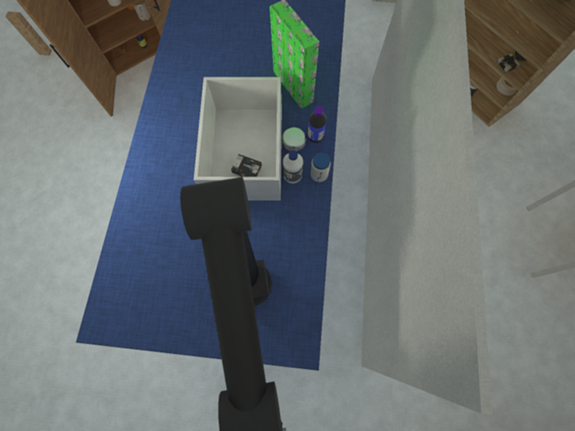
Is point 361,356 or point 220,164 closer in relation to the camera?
point 220,164

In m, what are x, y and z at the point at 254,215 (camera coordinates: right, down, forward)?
(-0.112, 0.001, 1.237)

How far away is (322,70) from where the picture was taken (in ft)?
4.70

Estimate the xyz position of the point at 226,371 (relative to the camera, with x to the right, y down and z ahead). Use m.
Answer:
(-0.121, 0.312, 0.718)

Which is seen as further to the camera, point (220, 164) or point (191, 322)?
point (220, 164)

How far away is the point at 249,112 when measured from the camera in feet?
4.49

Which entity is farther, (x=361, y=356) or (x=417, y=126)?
(x=361, y=356)

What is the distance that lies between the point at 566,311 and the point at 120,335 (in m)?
2.09

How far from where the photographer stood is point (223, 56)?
4.781 ft

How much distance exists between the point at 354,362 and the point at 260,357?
3.910 feet

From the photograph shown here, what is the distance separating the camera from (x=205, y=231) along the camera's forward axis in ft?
2.21

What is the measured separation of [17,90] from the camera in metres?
2.31

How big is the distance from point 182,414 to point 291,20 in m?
1.73

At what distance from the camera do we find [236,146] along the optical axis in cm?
132.1

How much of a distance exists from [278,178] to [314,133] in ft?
0.91

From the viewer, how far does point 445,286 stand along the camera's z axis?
2.866 ft

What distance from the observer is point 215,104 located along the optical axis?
134.3 centimetres
